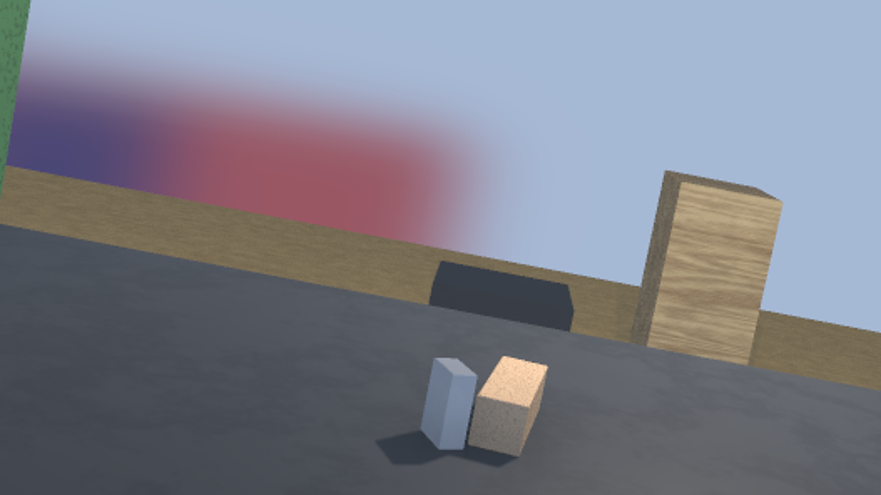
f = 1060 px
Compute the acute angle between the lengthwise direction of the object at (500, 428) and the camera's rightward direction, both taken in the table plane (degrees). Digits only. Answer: 77
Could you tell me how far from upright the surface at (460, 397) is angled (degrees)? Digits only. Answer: 0
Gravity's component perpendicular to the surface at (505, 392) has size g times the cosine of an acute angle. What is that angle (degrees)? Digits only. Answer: 1
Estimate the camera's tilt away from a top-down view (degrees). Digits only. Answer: 79
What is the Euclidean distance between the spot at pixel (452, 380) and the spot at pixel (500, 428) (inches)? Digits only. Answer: 2
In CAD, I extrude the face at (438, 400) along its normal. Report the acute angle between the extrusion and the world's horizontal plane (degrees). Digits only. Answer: 1
